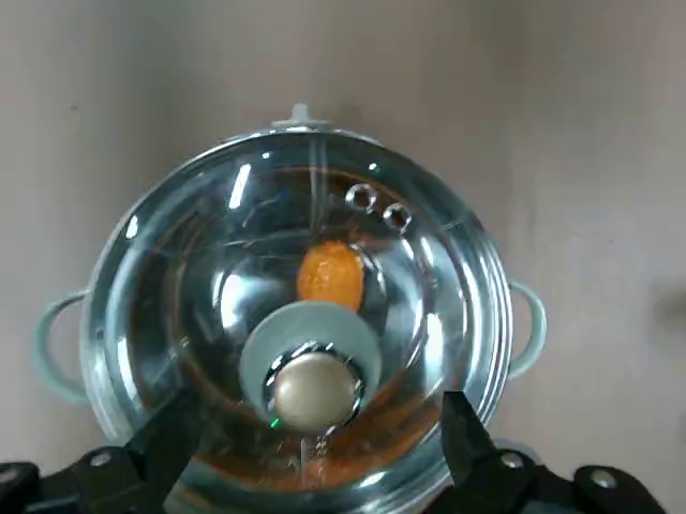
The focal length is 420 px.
How far ahead, along the approach direction, is the orange corn at pixel [329, 274] from the gripper fingers (cm)? Leave out the unit.
Answer:
13.0
In the wrist camera, up or down from the end effector centerline, how far is the orange corn at pixel [329, 274] (cm)? Leave out the unit. Positive means up.
Answer:
2.6
